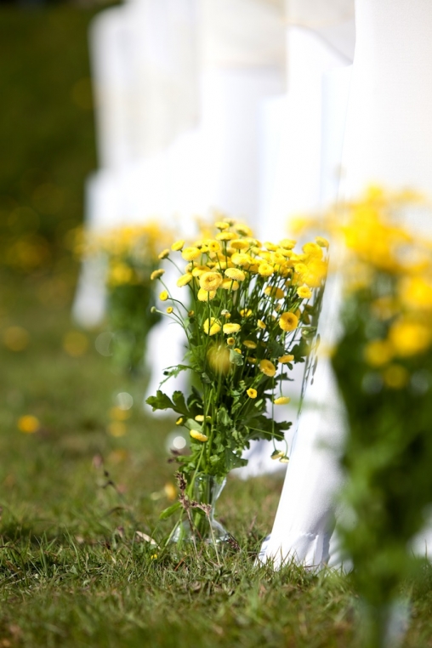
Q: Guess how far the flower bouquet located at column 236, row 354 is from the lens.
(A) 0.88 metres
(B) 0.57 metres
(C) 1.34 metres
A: (C)
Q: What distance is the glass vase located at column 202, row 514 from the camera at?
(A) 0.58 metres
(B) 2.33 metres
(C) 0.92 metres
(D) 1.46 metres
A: (D)
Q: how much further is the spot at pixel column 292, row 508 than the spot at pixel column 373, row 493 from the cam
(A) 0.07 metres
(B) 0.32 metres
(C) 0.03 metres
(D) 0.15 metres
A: (B)
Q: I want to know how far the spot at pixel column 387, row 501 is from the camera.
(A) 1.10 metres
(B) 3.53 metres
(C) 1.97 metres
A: (A)
